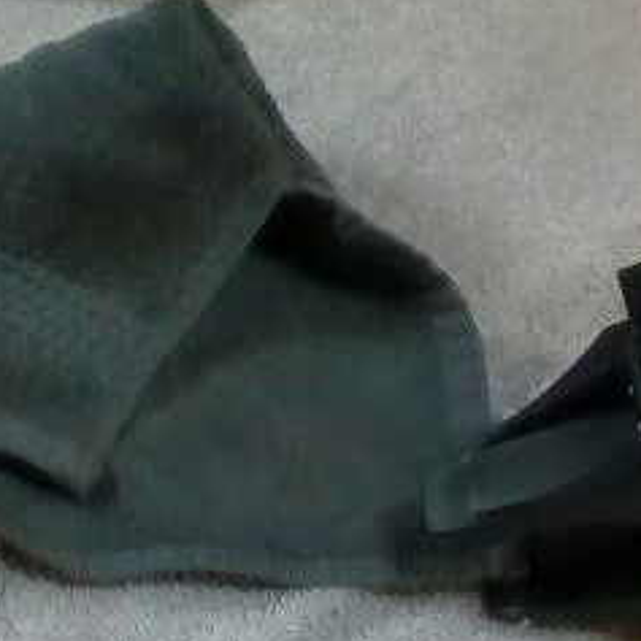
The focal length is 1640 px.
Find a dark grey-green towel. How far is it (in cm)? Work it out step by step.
Location: (68, 293)
Edges: (23, 550), (31, 55)
Span in the image = √((31 − 23)² + (550 − 55)²) = 495 px
Actual span ≈ 14.5 cm
Depth = focal length × actual span / span in the image = 1640 × 14.5 / 495 = 48.0 cm
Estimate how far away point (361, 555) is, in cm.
47.5
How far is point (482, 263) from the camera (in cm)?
55.3
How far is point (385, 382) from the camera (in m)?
0.51
